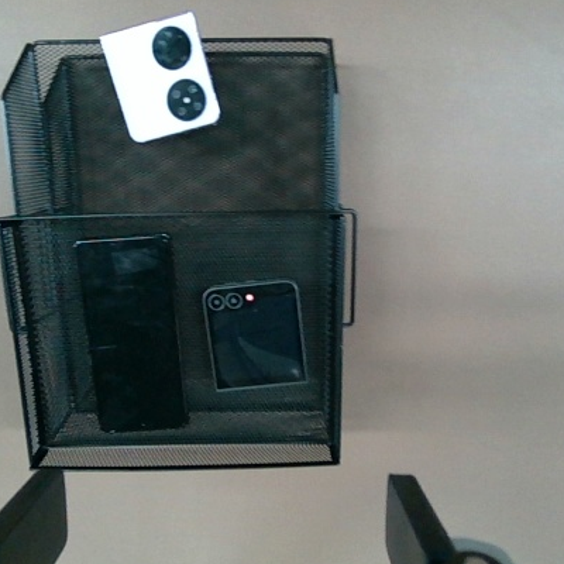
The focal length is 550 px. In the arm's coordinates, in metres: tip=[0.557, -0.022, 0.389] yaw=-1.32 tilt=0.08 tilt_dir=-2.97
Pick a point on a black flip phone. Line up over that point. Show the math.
Black flip phone: pixel (254, 336)
Where the gripper would land: (251, 303)
Gap right in the image ≈ 0.002 m
Gap up in the image ≈ -0.026 m
Image right, in the arm's axes = (cos(yaw), sin(yaw)) = (cos(-1.32), sin(-1.32)) = (0.248, -0.969)
Image up, in the arm's axes = (-sin(yaw), cos(yaw)) = (0.969, 0.248)
Move = gap right × image right + gap up × image up = 0.002 × (0.248, -0.969) + (-0.026) × (0.969, 0.248) = (-0.025, -0.008) m
New position = tip + move = (0.557, -0.022) + (-0.025, -0.008) = (0.532, -0.030) m
Length of the move = √((-0.025)² + (-0.008)²) = 0.026 m
Lined up before the move (within 0.02 m)? 0.026 ≥ 0.02, so no
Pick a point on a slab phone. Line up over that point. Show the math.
Slab phone: pixel (130, 332)
Where the gripper would land: (251, 303)
Gap right in the image ≈ -0.092 m
Gap up in the image ≈ -0.021 m
Image right, in the arm's axes = (cos(yaw), sin(yaw)) = (cos(-1.32), sin(-1.32)) = (0.248, -0.969)
Image up, in the arm's axes = (-sin(yaw), cos(yaw)) = (0.969, 0.248)
Move = gap right × image right + gap up × image up = -0.092 × (0.248, -0.969) + (-0.021) × (0.969, 0.248) = (-0.043, 0.084) m
New position = tip + move = (0.557, -0.022) + (-0.043, 0.084) = (0.514, 0.062) m
Length of the move = √((-0.043)² + 0.084²) = 0.094 m
Lined up before the move (within 0.02 m)? 0.094 ≥ 0.02, so no
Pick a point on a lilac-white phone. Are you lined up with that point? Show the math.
Lilac-white phone: pixel (161, 75)
Where the gripper would land: (251, 303)
Gap right in the image ≈ -0.067 m
Gap up in the image ≈ 0.172 m
Image right, in the arm's axes = (cos(yaw), sin(yaw)) = (cos(-1.32), sin(-1.32)) = (0.248, -0.969)
Image up, in the arm's axes = (-sin(yaw), cos(yaw)) = (0.969, 0.248)
Move = gap right × image right + gap up × image up = -0.067 × (0.248, -0.969) + 0.172 × (0.969, 0.248) = (0.150, 0.108) m
New position = tip + move = (0.557, -0.022) + (0.150, 0.108) = (0.707, 0.086) m
Length of the move = √(0.150² + 0.108²) = 0.185 m
Lined up (within 0.02 m)? 0.185 ≥ 0.02, so no
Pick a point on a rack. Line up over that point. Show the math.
Rack: pixel (341, 272)
Where the gripper would land: (251, 303)
Gap right in the image ≈ 0.068 m
Gap up in the image ≈ 0.021 m
Image right, in the arm's axes = (cos(yaw), sin(yaw)) = (cos(-1.32), sin(-1.32)) = (0.248, -0.969)
Image up, in the arm's axes = (-sin(yaw), cos(yaw)) = (0.969, 0.248)
Move = gap right × image right + gap up × image up = 0.068 × (0.248, -0.969) + 0.021 × (0.969, 0.248) = (0.037, -0.061) m
New position = tip + move = (0.557, -0.022) + (0.037, -0.061) = (0.594, -0.083) m
Length of the move = √(0.037² + (-0.061)²) = 0.071 m
Lined up before the move (within 0.02 m)? 0.071 ≥ 0.02, so no
